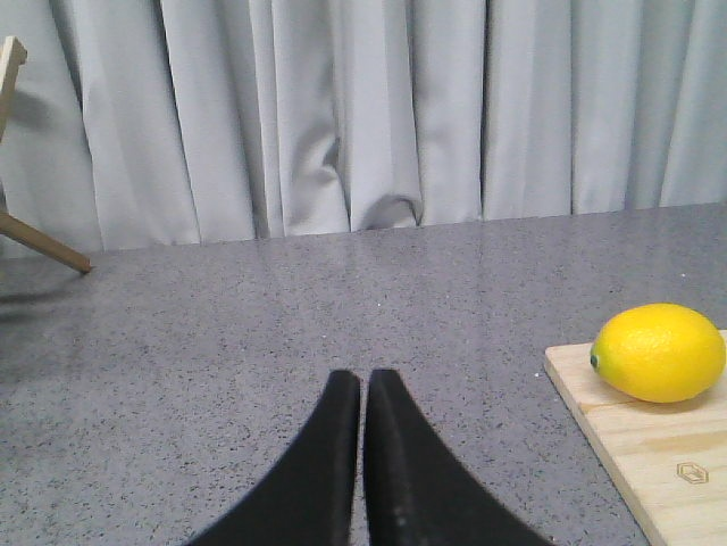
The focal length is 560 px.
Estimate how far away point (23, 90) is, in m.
0.648
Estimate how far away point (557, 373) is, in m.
0.423
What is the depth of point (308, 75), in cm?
67.9
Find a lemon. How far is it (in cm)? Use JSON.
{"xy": [658, 352], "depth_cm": 35.7}
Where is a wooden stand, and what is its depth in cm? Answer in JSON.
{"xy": [23, 228], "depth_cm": 57.3}
